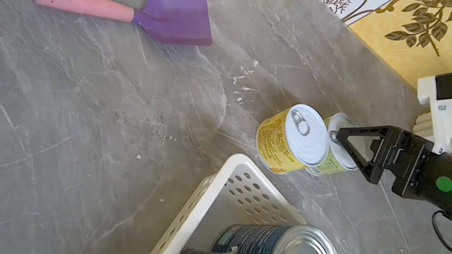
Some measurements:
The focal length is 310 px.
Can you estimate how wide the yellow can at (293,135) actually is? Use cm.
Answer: approx. 9.5 cm
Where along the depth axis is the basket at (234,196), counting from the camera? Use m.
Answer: approx. 0.352 m
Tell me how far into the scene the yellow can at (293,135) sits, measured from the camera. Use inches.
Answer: approx. 14.8 in
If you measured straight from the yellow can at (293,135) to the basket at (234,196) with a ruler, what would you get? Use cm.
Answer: approx. 9.8 cm
